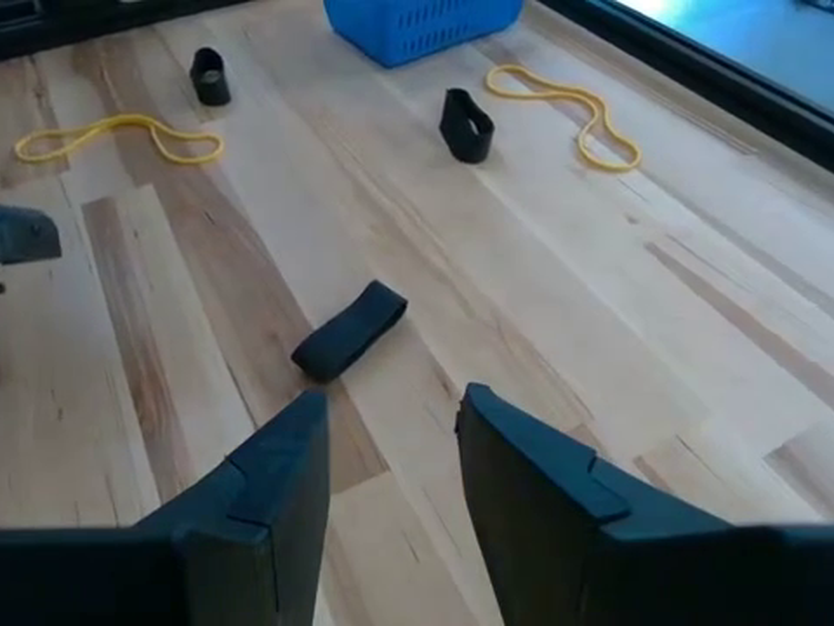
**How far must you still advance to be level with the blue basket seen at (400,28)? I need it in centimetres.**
~34.7cm.

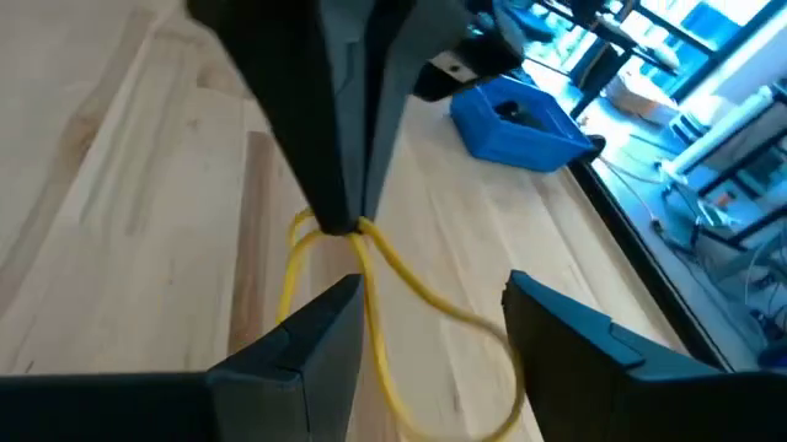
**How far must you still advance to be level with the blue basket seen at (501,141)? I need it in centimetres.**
~33.2cm.

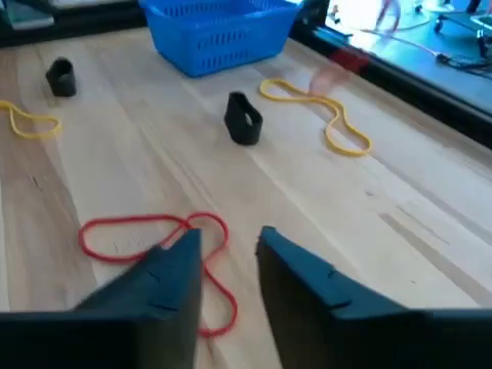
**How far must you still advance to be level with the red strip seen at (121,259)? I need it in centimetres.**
~6.7cm.

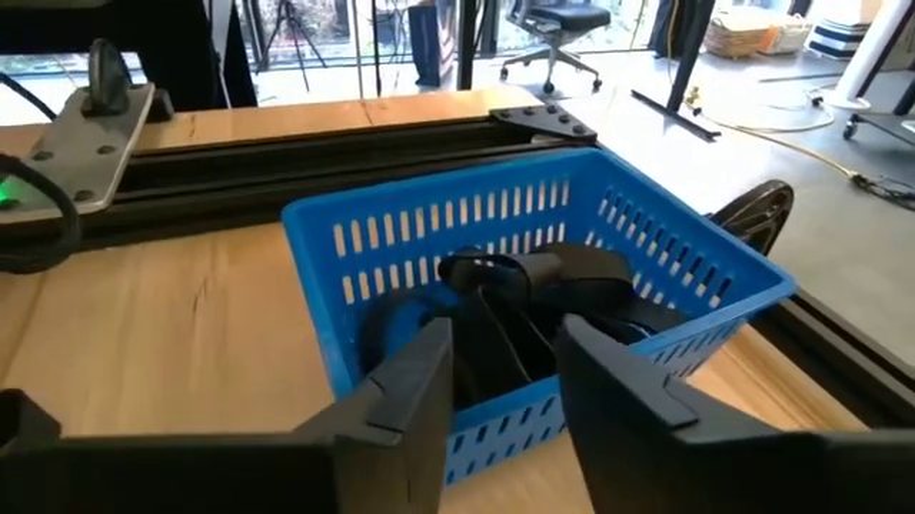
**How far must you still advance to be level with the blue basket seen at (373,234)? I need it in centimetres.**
~10.1cm.

